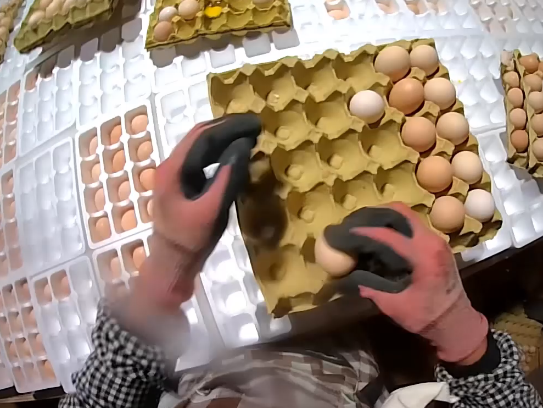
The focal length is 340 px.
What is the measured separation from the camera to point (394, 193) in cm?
37.3

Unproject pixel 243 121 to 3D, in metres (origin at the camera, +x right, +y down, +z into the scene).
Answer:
(-0.024, -0.066, 0.266)

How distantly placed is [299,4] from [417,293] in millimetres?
639

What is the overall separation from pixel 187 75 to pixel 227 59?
8.1 cm

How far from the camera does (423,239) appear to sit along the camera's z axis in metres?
0.248

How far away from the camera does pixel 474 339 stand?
232mm

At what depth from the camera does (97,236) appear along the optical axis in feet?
1.865

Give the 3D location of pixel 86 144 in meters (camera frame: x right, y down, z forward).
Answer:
(-0.385, -0.122, 0.607)

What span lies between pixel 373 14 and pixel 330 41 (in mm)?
128

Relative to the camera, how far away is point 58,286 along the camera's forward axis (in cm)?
55.2

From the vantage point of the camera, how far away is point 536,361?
111.4 centimetres

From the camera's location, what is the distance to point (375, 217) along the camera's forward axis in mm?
278

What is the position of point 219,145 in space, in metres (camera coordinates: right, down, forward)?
(-0.041, -0.044, 0.257)

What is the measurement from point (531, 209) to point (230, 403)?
0.643 m

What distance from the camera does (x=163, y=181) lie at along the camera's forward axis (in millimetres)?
253

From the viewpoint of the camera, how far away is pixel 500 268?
1.214m
